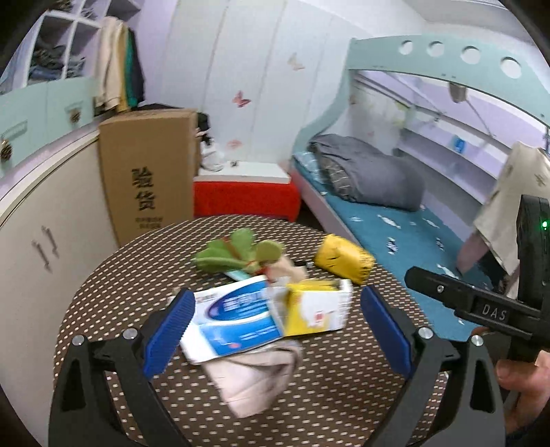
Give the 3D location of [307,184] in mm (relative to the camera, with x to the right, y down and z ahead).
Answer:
(221, -325, 1473)

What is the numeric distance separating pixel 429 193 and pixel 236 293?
2.08 meters

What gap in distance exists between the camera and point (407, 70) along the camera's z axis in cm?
77.4

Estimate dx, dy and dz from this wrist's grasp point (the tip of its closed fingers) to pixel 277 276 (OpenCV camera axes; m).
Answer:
(0.001, 0.028, 0.148)

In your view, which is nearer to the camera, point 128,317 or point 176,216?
point 128,317

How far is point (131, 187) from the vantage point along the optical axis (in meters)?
0.80

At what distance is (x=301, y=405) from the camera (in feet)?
0.54

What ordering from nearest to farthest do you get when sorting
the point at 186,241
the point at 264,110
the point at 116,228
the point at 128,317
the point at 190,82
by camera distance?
the point at 128,317 < the point at 186,241 < the point at 116,228 < the point at 190,82 < the point at 264,110

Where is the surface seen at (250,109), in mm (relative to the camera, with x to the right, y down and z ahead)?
(-195, -890, 1374)

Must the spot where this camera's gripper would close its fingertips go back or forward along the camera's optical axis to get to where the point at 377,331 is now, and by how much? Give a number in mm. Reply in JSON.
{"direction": "back", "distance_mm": 47}

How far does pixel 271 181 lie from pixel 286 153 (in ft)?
1.29

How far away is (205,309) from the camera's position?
0.21 meters

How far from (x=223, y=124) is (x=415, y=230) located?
155.1cm

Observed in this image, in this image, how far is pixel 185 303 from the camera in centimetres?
9.6

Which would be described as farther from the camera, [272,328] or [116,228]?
[116,228]

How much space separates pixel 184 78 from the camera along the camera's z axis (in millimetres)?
1075

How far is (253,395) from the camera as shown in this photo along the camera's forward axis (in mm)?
165

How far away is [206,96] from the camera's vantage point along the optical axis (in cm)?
121.6

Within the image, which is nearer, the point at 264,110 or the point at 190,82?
the point at 190,82

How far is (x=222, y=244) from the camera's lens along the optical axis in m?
0.30

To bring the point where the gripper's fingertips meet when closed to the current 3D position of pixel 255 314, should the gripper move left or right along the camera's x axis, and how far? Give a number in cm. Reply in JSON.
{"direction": "left", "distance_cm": 2.4}

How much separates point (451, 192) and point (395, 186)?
698mm

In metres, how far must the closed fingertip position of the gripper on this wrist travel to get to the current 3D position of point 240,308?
0.12

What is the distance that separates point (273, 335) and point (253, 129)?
5.122 ft

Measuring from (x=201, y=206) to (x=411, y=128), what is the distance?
2116 millimetres

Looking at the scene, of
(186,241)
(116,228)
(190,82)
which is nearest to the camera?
(186,241)

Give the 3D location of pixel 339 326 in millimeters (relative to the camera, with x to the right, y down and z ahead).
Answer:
(80, 124, 245)
